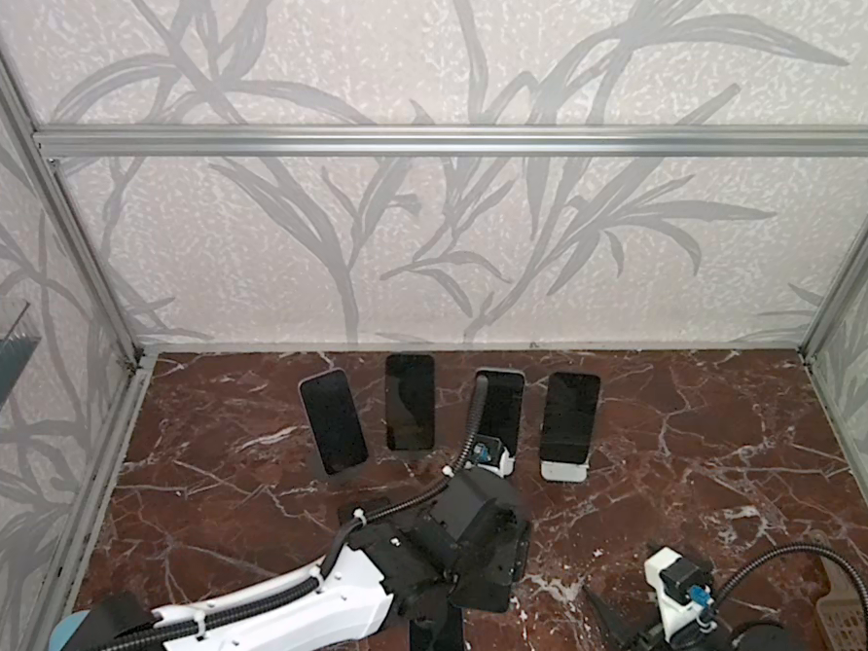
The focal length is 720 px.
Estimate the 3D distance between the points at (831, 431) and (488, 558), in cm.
72.0
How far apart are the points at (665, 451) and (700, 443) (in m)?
0.060
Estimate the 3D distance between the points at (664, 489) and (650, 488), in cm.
2.0
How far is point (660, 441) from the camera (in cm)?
112.4
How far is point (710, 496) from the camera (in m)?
1.066
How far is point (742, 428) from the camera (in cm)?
115.6
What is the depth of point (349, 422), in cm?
102.7
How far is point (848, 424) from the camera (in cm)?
120.5
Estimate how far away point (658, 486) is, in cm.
107.5
